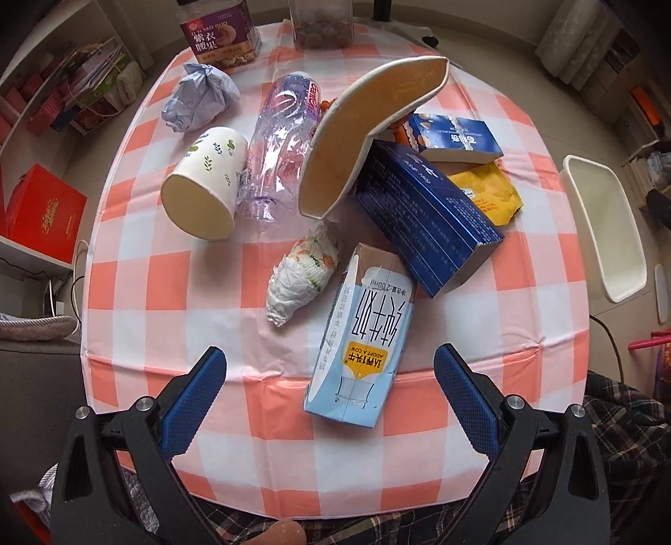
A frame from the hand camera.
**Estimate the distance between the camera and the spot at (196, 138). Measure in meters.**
Approximately 0.247 meters.

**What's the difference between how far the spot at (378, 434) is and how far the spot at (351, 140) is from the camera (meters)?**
Approximately 0.039 meters.

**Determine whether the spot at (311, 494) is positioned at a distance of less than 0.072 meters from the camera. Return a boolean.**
False

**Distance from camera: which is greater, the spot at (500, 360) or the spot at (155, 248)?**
The spot at (155, 248).

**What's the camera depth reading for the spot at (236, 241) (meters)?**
Approximately 0.214 meters.

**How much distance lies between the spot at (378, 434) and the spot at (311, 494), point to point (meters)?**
Approximately 0.085 meters.

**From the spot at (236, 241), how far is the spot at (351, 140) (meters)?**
Approximately 0.131 meters.

